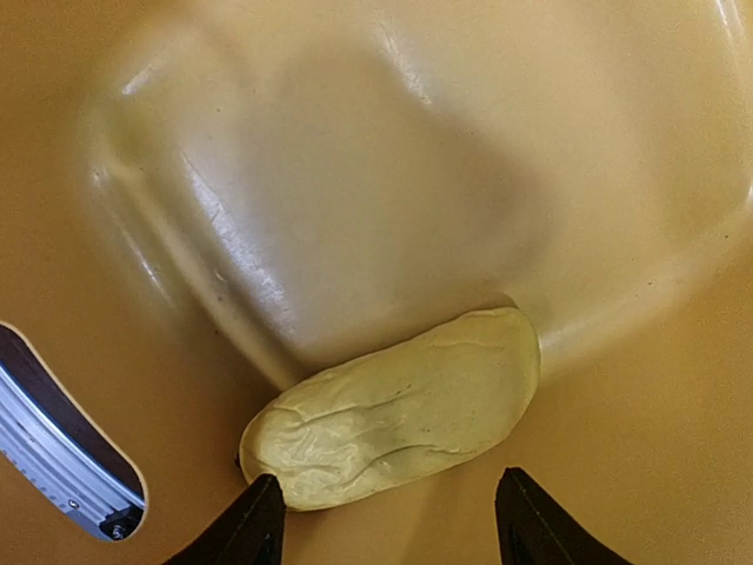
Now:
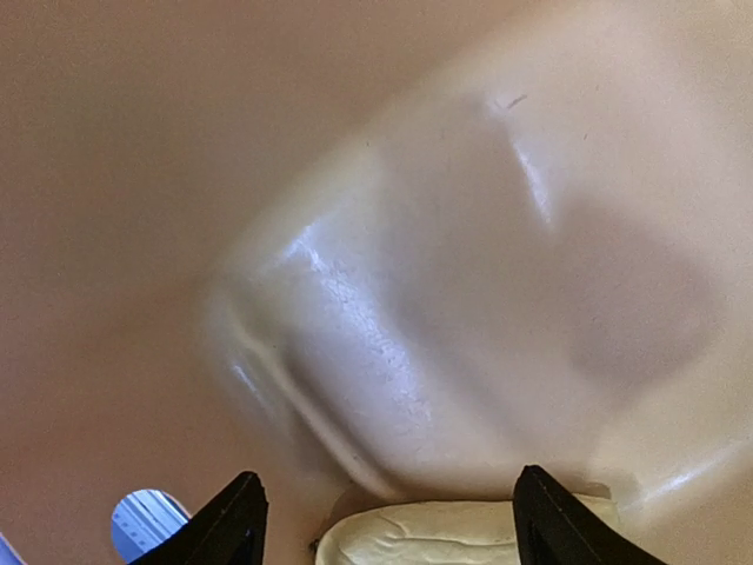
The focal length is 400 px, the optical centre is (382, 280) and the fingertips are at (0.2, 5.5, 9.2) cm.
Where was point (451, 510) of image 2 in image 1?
[341, 374]
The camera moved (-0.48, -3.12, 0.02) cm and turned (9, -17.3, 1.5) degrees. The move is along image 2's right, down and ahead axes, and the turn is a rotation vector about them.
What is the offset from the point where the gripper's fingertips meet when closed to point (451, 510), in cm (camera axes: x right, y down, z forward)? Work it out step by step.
In image 1: (341, 374)
Lens distortion: too large to triangulate
Depth ≈ 13.0 cm
Right of the camera ≈ 2.6 cm
Down from the camera ≈ 8.5 cm
Offset = (right, down, depth) - fingertips = (2.6, 8.5, 13.0) - (0.2, 5.5, 9.2) = (2.4, 3.0, 3.8) cm
Between the fingers? no
